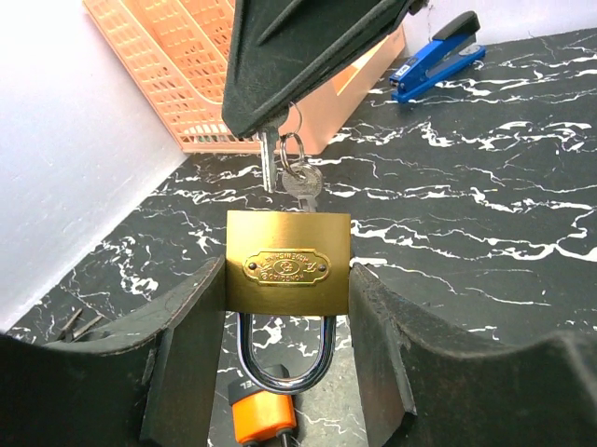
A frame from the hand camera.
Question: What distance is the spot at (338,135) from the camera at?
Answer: The spot at (338,135) sits about 51.9 centimetres away.

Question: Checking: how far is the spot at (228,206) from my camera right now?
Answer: I'd say 49.6 centimetres.

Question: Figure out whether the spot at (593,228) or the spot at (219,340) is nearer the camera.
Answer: That's the spot at (219,340).

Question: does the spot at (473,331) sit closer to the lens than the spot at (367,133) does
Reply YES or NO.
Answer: YES.

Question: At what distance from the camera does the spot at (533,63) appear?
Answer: Its depth is about 46.1 centimetres.

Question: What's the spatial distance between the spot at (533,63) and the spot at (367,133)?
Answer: Looks like 22.4 centimetres.

